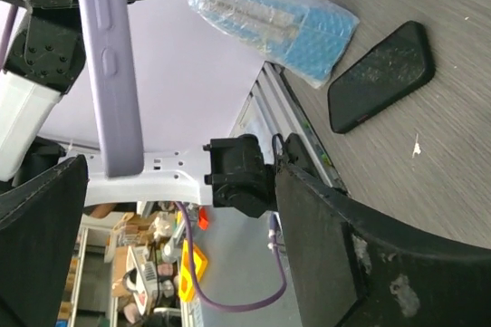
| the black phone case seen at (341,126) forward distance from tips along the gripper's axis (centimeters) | 22 |
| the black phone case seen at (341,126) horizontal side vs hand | right |
